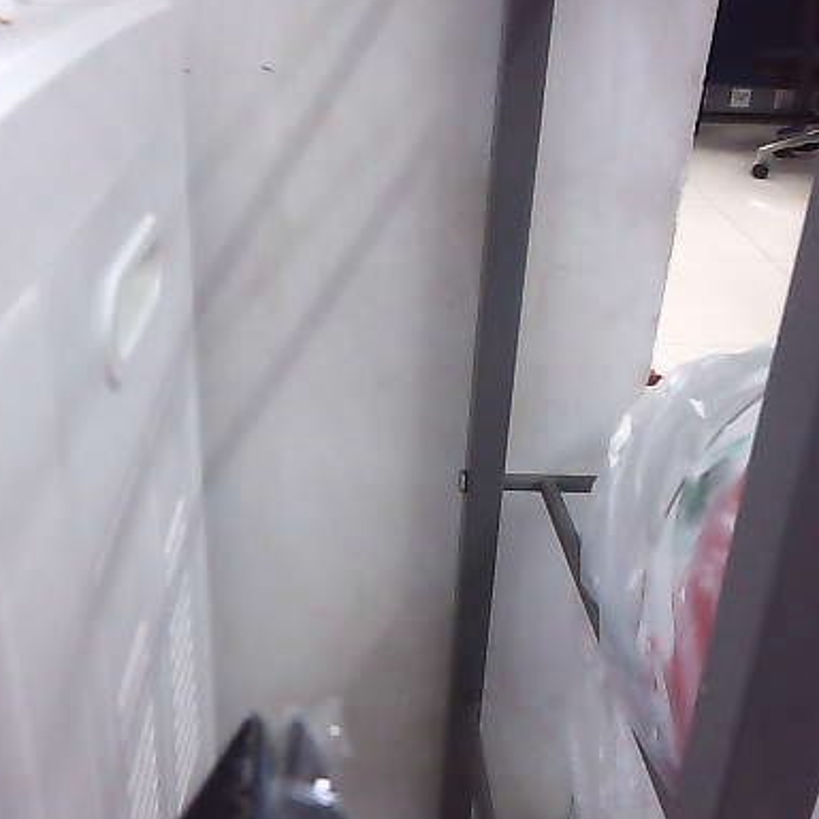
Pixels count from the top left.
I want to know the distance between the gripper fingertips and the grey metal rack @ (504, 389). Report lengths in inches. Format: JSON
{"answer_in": 16.4}
